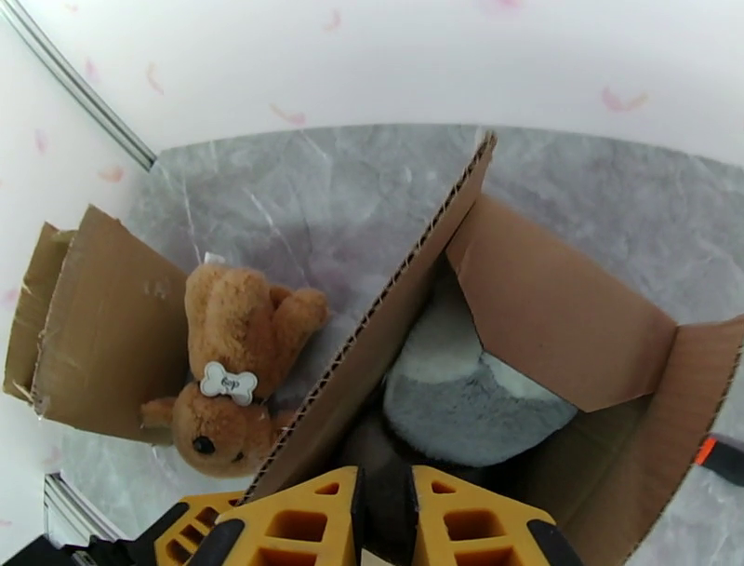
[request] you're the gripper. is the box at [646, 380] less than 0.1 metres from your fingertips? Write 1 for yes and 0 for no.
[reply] 0
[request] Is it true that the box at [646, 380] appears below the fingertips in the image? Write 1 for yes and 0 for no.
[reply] 0.
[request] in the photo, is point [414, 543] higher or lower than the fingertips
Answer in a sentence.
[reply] In the photo, point [414, 543] appears lower than the fingertips.
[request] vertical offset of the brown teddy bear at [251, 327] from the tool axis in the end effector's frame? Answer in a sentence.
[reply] Go 0.116 metres down.
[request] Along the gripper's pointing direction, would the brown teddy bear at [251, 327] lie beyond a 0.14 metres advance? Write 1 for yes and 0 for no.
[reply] 1
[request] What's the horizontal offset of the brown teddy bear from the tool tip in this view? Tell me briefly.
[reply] Probably 0.127 metres to the left.
